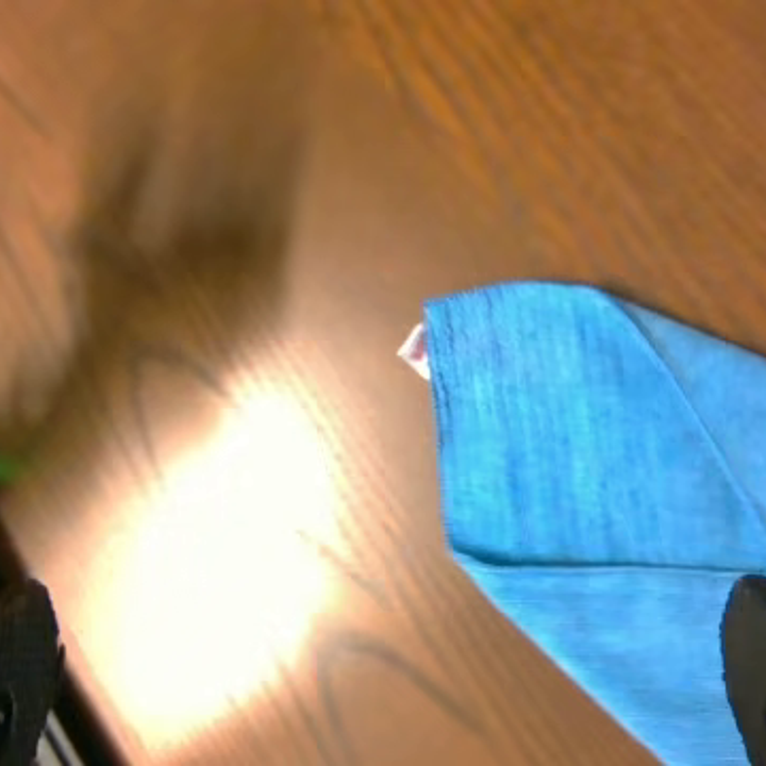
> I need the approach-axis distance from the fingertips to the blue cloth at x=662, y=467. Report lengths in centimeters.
Still 21.5 cm.
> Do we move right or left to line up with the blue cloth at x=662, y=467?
From what I can see, right.
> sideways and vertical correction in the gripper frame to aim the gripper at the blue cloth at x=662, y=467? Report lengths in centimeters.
It's 13.6 cm to the right and 10.5 cm down.
